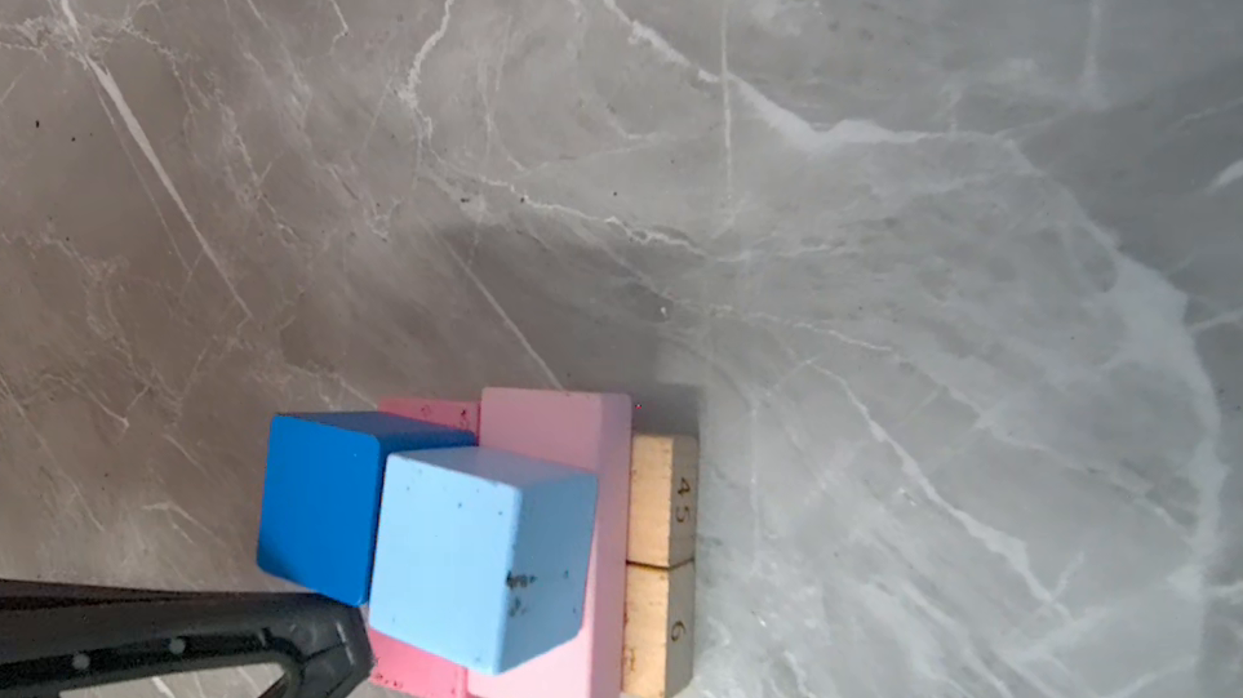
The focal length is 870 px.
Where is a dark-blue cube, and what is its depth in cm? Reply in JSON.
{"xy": [329, 454], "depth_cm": 16.5}
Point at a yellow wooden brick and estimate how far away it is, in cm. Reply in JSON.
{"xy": [665, 454], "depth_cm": 17.8}
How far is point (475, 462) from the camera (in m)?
0.160
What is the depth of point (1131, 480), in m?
0.148
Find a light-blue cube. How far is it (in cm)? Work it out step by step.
Position in the image: (484, 524)
Edge pixels: (376, 546), (586, 573)
Size in the image = sqrt((586 - 376)**2 + (573 - 546)**2) = 212 px
True size ~ 3.8 cm
Distance from the camera = focal length * true size / size in the image = 870 * 3.8 / 212 = 15.6 cm
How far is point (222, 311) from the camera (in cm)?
27.7
